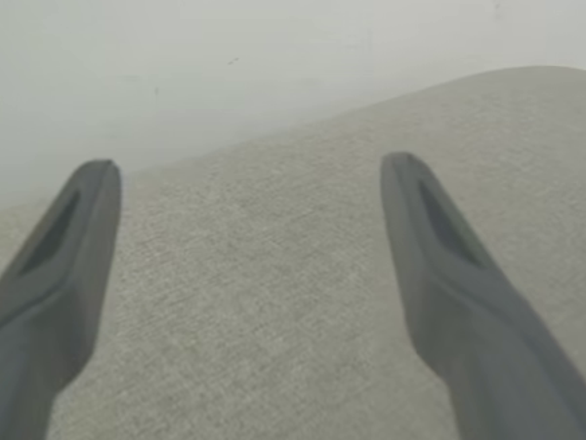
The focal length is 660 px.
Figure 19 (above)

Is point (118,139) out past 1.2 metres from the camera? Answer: No.
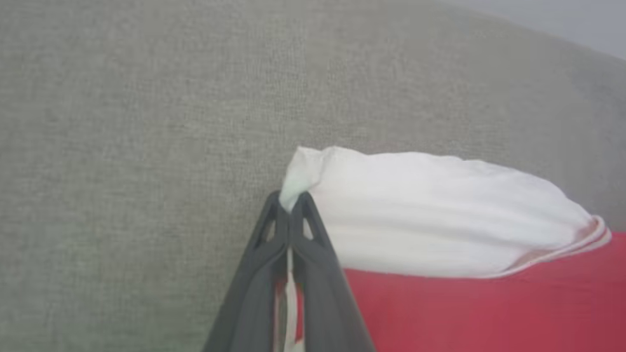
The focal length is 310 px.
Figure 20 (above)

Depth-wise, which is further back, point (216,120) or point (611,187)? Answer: Point (611,187).
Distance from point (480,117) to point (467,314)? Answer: Approx. 0.155 metres.
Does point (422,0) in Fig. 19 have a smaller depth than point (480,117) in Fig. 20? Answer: No.
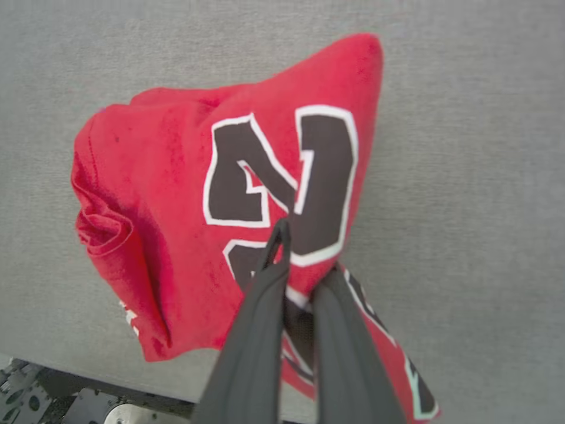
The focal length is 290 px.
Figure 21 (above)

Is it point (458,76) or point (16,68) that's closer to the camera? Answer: Point (458,76).
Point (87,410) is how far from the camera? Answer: Approx. 0.460 metres.
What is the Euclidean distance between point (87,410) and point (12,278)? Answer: Approx. 0.341 metres.
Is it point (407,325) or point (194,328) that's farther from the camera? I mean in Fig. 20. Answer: Point (407,325).
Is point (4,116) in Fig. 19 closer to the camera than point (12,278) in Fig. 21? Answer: No.
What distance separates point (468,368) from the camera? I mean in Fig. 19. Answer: Approx. 0.077 metres.
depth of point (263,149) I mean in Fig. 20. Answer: Approx. 0.189 metres.
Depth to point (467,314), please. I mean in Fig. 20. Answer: Approx. 0.185 metres.
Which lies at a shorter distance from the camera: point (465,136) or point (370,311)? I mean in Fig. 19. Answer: Point (370,311).
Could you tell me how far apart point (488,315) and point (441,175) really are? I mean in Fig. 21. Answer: Approx. 0.093 metres.
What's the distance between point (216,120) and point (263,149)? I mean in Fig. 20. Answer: Approx. 0.034 metres.
